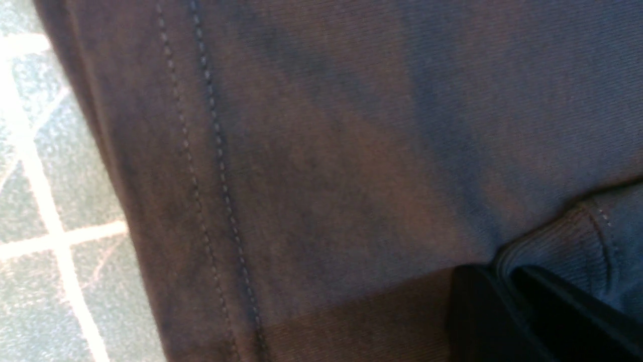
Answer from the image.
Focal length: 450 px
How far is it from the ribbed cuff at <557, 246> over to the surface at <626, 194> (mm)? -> 22 mm
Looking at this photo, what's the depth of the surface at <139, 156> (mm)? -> 92 mm
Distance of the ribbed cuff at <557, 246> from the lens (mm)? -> 108 mm
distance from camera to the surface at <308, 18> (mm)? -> 92 mm
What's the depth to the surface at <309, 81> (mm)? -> 95 mm
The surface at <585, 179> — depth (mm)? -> 110 mm
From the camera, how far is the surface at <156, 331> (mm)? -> 104 mm
